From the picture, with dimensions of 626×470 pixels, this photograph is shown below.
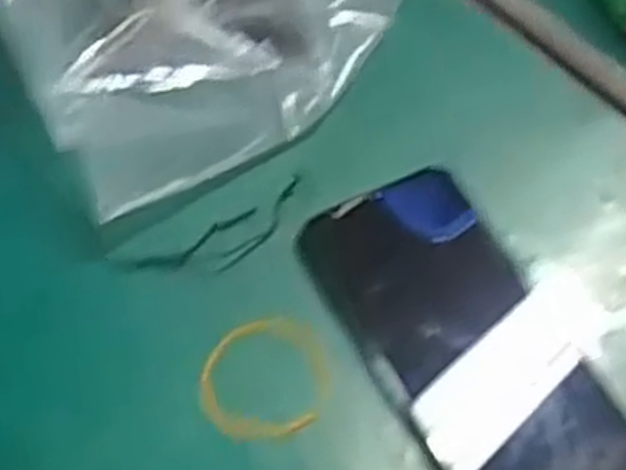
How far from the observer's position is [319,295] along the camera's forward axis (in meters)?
0.422

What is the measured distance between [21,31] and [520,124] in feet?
0.694

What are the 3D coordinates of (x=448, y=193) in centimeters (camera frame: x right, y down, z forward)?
(5.7, -1.7, 44.9)

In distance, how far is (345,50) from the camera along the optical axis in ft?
1.567

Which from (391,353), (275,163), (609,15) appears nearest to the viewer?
(391,353)

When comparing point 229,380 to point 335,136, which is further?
point 335,136

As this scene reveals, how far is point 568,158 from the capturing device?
0.465 metres

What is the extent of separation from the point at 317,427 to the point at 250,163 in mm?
118

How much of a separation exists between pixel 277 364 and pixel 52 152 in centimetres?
12.3

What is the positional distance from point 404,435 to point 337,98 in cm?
15.4

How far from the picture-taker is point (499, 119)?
0.467 meters

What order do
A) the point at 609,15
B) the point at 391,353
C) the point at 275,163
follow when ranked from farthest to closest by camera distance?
the point at 609,15 → the point at 275,163 → the point at 391,353

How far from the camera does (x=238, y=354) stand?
41.1 cm

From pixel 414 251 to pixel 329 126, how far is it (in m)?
0.070

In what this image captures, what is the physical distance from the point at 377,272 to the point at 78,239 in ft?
0.386

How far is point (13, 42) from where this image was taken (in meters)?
0.422

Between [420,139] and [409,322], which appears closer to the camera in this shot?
[409,322]

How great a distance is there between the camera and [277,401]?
404 mm

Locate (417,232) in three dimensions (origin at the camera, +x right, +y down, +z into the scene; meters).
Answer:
(0.043, -0.001, 0.436)

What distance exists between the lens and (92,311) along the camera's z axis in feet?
1.379

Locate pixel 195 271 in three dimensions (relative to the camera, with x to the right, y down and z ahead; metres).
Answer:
(-0.046, 0.014, 0.431)

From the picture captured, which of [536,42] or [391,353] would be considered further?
[536,42]

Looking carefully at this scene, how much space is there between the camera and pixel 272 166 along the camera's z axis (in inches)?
17.85
